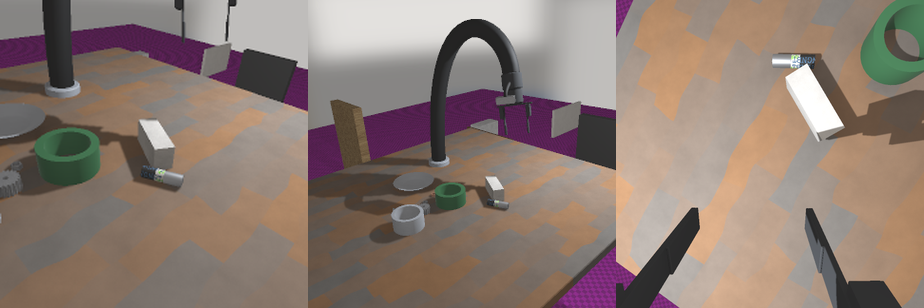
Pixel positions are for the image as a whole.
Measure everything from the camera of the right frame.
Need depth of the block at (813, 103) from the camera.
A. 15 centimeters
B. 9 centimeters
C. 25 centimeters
C
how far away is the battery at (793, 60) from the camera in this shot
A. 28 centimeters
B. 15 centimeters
A
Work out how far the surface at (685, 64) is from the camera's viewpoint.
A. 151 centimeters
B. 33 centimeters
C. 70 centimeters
B
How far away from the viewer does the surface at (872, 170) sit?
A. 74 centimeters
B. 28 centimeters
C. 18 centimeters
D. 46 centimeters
B
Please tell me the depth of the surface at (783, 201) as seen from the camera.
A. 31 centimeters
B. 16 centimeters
A
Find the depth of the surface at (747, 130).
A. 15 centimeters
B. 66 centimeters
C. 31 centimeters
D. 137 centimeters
C
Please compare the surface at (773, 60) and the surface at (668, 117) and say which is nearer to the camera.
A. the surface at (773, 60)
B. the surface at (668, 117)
A
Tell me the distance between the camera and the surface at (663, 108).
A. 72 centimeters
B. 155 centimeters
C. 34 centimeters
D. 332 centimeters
C
